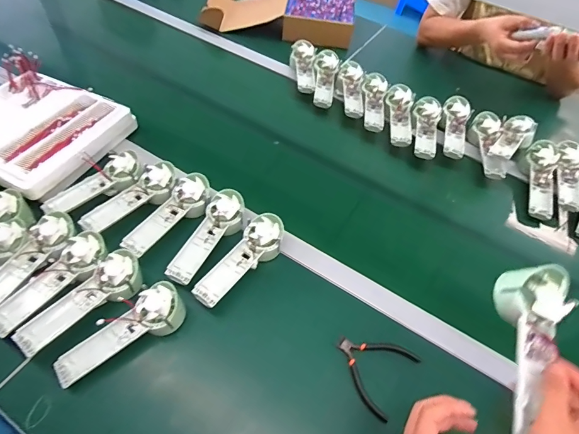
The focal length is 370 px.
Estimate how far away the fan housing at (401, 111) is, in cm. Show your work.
Endpoints: (400, 83), (397, 146)
Real size ≈ 14.3 cm
Apparent size = √((400 - 397)² + (146 - 83)²) = 63 px
Depth = focal length · real size / apparent size = 370 · 14.3 / 63 = 84.0 cm
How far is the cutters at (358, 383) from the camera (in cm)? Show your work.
Endpoints: (341, 338), (385, 422)
Real size ≈ 13.8 cm
Apparent size = √((385 - 341)² + (422 - 338)²) = 95 px
Depth = focal length · real size / apparent size = 370 · 13.8 / 95 = 53.7 cm
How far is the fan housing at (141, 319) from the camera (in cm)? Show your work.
Endpoints: (53, 367), (180, 299)
Real size ≈ 20.3 cm
Apparent size = √((180 - 53)² + (367 - 299)²) = 144 px
Depth = focal length · real size / apparent size = 370 · 20.3 / 144 = 52.2 cm
